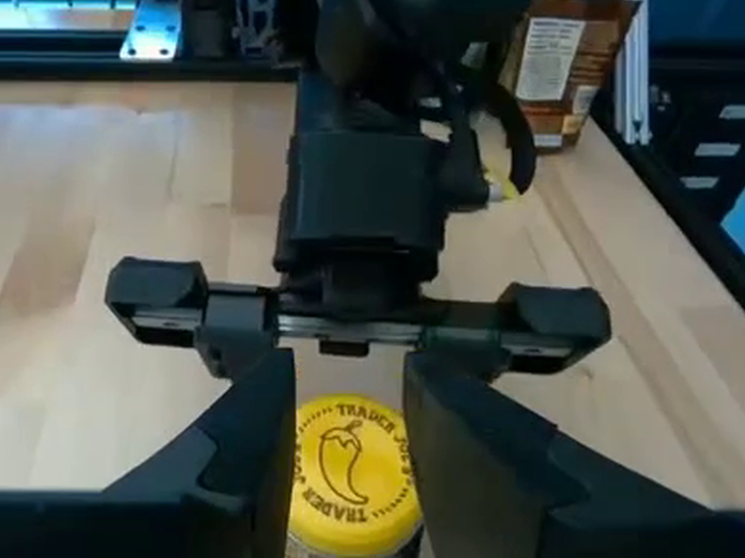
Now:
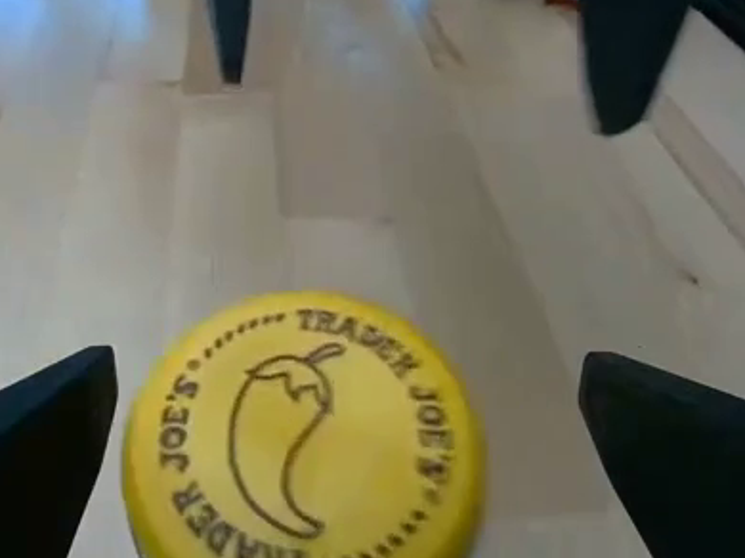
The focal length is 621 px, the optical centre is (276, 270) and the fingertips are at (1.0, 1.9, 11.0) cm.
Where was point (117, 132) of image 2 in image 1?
[183, 244]
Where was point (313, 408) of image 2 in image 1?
[353, 450]
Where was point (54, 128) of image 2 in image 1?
[136, 239]
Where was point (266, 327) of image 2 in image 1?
[325, 415]
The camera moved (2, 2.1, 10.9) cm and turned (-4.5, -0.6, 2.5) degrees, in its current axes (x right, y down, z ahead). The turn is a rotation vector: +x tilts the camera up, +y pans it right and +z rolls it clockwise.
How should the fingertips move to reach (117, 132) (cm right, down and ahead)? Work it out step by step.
Match in image 1: (183, 244)
Lens distortion: small
Corrected for the turn = (183, 244) rotated by (4.5, 0.6, -2.5) degrees = (187, 199)
Parallax in x = 187 - 117 = 70 px
Pixels from centre = 187 - 276 = -89 px
Depth = (focal length * move right - pixels from centre * move ahead) / parallax = (621 * 2 - (-89) * 10.9) / 70 = (1242 - (-970.1)) / 70 = 2212.1 / 70 = 31.6 cm
Right of the camera = (x - centre x) * depth / focal length = (117 - 276) * 31.6 / 621 = -8.1 cm
Down from the camera = (y - centre y) * depth / focal length = (132 - 270) * 31.6 / 621 = -7.0 cm
From the fingertips = (right, down, depth) - fingertips = (-8.1, -7.0, 31.6) - (1.0, 1.9, 11.0) = (-9.1, -8.9, 20.6) cm
Is that point where the fingertips would close? no
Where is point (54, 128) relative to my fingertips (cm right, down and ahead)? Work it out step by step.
Match in image 1: (136, 239)
Lens distortion: small
Corrected for the turn = (136, 239) rotated by (4.5, 0.6, -2.5) degrees = (140, 196)
Parallax in x = 140 - 54 = 86 px
Pixels from centre = 140 - 276 = -136 px
Depth = (focal length * move right - pixels from centre * move ahead) / parallax = (621 * 2 - (-136) * 10.9) / 86 = (1242 - (-1482.4)) / 86 = 2724.4 / 86 = 31.7 cm
Right of the camera = (x - centre x) * depth / focal length = (54 - 276) * 31.7 / 621 = -11.3 cm
Down from the camera = (y - centre y) * depth / focal length = (128 - 270) * 31.7 / 621 = -7.2 cm
From the fingertips = (right, down, depth) - fingertips = (-11.3, -7.2, 31.7) - (1.0, 1.9, 11.0) = (-12.3, -9.1, 20.7) cm
Is that point where the fingertips would close? no
